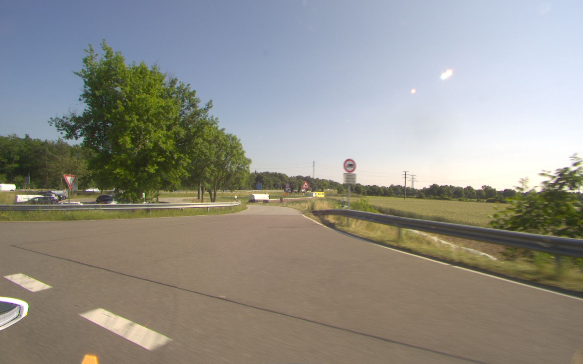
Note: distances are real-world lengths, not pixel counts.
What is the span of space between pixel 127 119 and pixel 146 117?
1137 millimetres

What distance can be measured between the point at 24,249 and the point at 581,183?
51.7 feet

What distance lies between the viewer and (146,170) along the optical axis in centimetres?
2095

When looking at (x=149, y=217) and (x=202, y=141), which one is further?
(x=202, y=141)

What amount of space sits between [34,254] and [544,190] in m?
15.0

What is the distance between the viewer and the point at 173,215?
707 inches

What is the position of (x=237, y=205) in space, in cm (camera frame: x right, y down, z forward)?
(-512, 161, 2808)

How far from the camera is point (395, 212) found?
54.4m

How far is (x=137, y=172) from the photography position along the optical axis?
20306mm

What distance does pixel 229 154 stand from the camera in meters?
33.9

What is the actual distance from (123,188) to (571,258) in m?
22.3

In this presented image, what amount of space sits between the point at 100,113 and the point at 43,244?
11.2 m

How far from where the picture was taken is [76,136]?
757 inches

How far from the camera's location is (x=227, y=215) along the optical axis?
1816cm

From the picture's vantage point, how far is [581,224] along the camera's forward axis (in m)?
9.26

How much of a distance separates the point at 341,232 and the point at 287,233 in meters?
2.03

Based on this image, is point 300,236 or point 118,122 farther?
point 118,122

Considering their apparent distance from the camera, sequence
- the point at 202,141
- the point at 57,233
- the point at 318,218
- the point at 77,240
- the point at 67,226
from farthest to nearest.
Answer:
1. the point at 202,141
2. the point at 318,218
3. the point at 67,226
4. the point at 57,233
5. the point at 77,240

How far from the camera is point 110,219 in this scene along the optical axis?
15.0 metres

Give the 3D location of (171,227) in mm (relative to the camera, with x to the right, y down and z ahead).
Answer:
(-4792, 1545, 11813)

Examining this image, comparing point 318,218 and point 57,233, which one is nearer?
point 57,233

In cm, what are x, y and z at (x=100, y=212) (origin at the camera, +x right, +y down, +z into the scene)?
(-1023, 128, 1594)

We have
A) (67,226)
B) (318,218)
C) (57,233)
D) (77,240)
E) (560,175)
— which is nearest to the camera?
(77,240)
